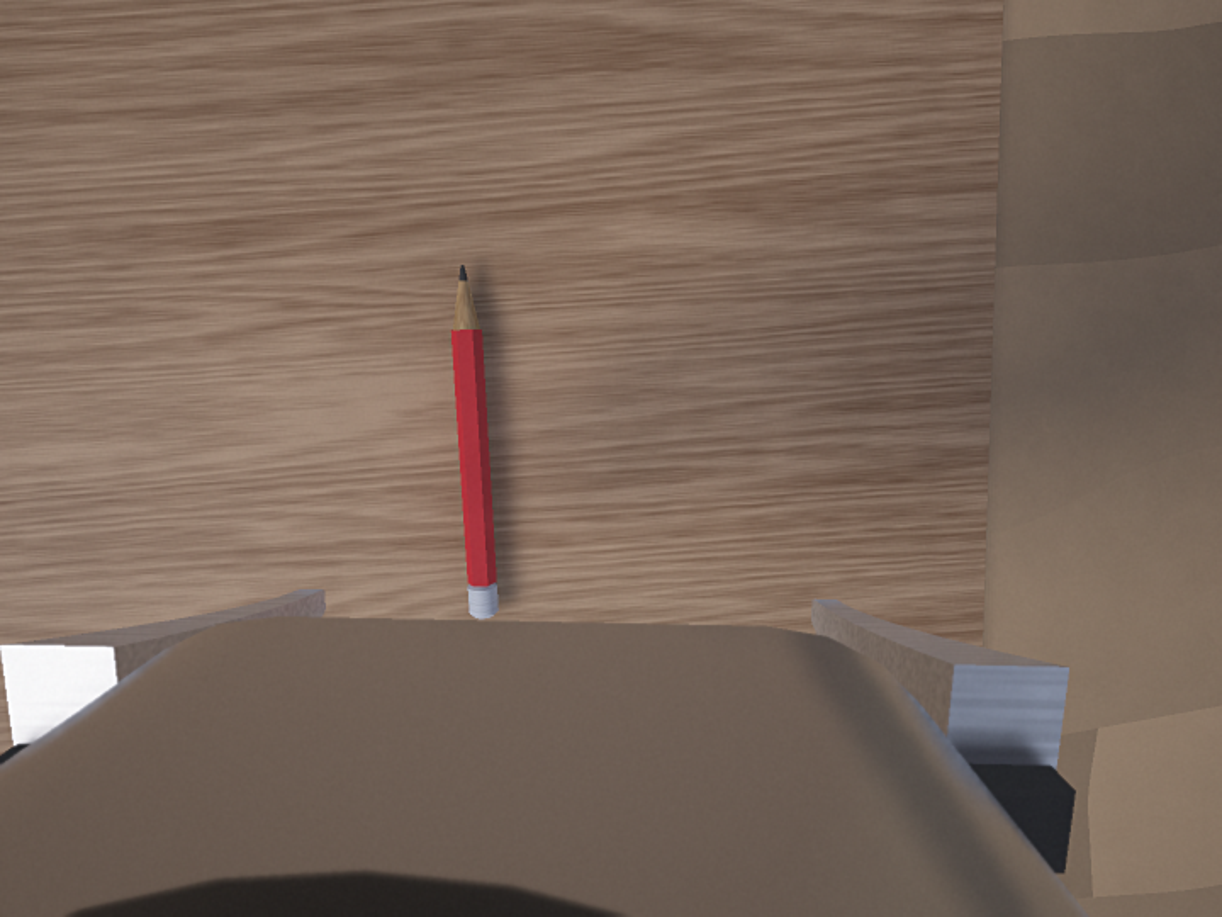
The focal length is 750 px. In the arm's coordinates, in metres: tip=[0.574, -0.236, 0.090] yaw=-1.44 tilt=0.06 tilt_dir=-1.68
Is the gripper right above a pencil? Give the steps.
Pencil: pixel (474, 454)
Going straight down, the gripper lands at: (570, 538)
Gap right in the picture ≈ -0.024 m
Gap up in the picture ≈ 0.023 m
Picture right, in the arm's axes = (cos(yaw), sin(yaw)) = (cos(-1.44), sin(-1.44)) = (0.130, -0.991)
Picture up, in the arm's axes = (-sin(yaw), cos(yaw)) = (0.991, 0.130)
Move = gap right * picture right + gap up * picture up = -0.024 * (0.130, -0.991) + 0.023 * (0.991, 0.130) = (0.020, 0.027) m
Target = tip + move = (0.574, -0.236) + (0.020, 0.027) = (0.594, -0.209) m
Length of the move = sqrt(0.020^2 + 0.027^2) = 0.034 m
Lined up (within 0.02 m)? 0.034 >= 0.02, so no
